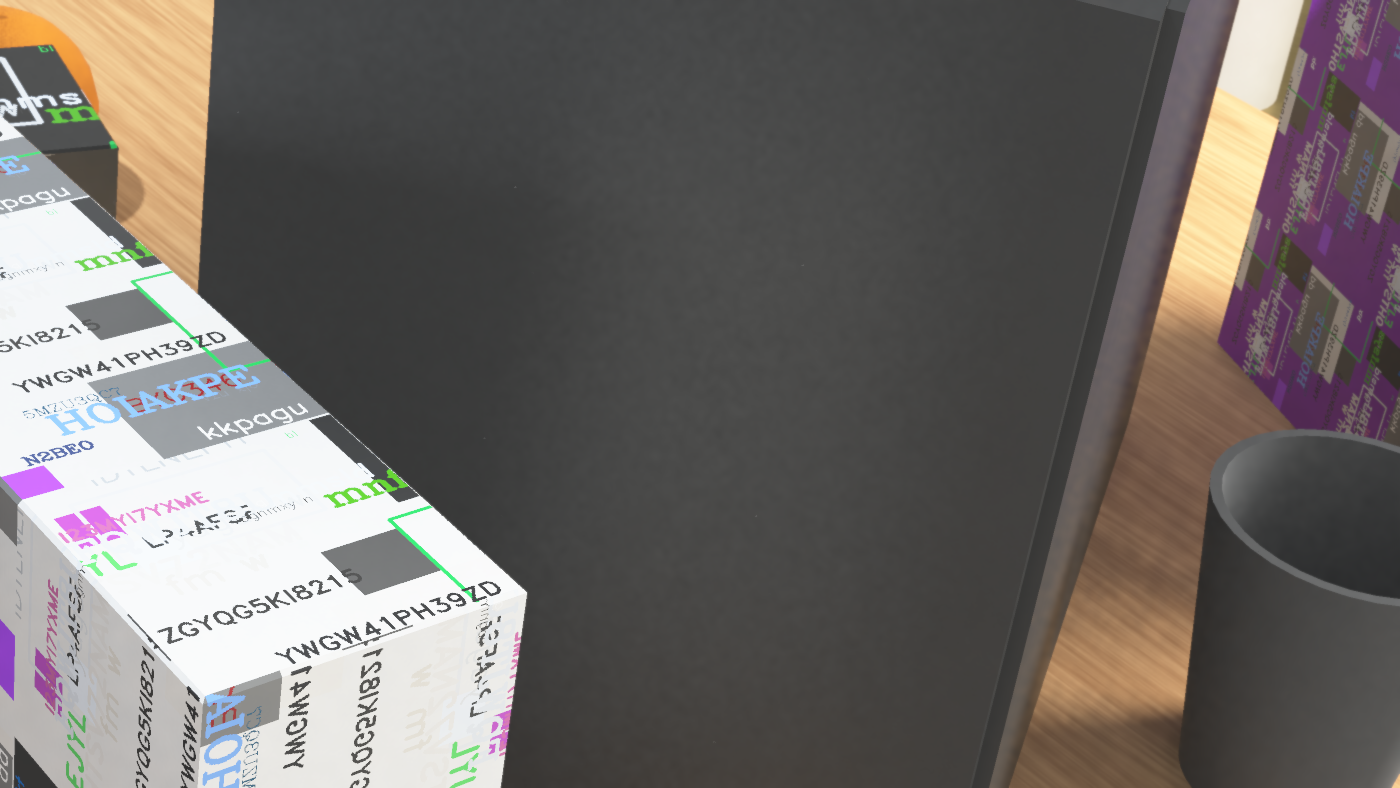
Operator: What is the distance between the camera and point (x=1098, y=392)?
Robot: 57.8 cm
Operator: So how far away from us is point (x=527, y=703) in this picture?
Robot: 60.1 cm
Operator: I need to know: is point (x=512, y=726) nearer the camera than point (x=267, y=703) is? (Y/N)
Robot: N
